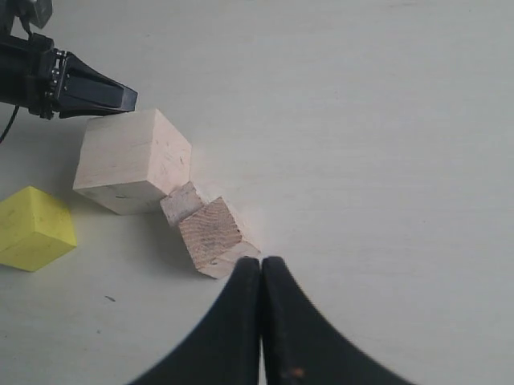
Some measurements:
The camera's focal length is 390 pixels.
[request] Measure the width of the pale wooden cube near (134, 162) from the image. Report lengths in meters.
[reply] 0.109 m.
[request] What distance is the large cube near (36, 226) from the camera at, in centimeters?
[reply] 40.0 cm.
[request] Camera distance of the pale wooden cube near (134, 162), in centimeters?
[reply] 36.8 cm.
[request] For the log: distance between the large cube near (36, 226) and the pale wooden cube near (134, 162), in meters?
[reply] 0.128 m.
